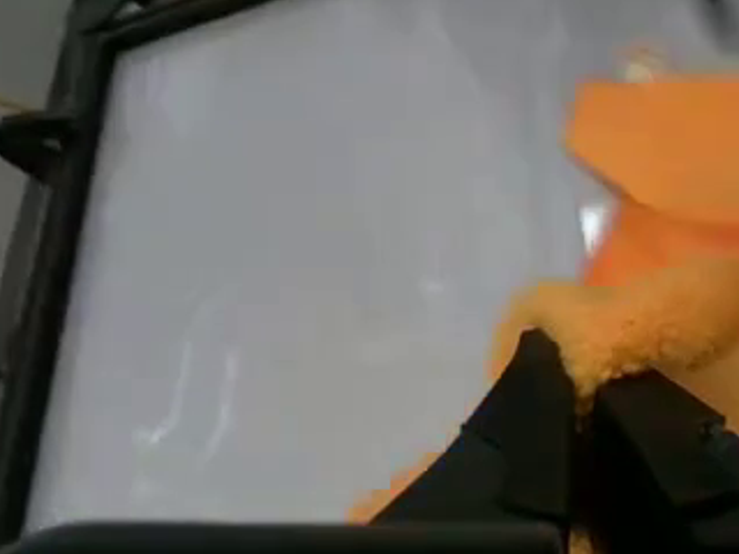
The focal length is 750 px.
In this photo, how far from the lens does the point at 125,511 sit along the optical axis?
1.414 feet

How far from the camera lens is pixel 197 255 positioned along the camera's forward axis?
48.0cm

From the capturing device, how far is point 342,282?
0.422 metres

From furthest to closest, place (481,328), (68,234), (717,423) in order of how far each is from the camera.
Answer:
1. (68,234)
2. (481,328)
3. (717,423)

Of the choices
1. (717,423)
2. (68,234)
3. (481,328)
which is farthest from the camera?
(68,234)

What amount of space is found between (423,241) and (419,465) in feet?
0.390

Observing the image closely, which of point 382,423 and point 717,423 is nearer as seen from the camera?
point 717,423

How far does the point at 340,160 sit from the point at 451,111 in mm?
74

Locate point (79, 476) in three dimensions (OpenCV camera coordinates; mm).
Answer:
(-158, 111, 455)

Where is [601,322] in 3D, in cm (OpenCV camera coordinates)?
(3.1, 0.6, 9.6)

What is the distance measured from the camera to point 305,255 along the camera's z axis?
44.1 cm

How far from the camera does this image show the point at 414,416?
0.371m

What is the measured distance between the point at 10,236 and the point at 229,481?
184.5 centimetres

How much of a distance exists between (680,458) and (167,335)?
1.398 feet

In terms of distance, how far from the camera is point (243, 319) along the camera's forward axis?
0.444m

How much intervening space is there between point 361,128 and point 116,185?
7.22 inches

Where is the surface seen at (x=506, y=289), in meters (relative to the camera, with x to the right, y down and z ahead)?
(0.070, 0.006, 0.373)

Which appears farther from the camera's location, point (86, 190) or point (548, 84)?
point (86, 190)

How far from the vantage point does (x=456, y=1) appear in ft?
1.523

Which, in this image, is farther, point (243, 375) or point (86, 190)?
point (86, 190)

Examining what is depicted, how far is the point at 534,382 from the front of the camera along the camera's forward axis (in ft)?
0.277

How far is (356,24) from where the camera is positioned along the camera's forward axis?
497mm

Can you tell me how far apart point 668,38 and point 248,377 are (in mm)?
295
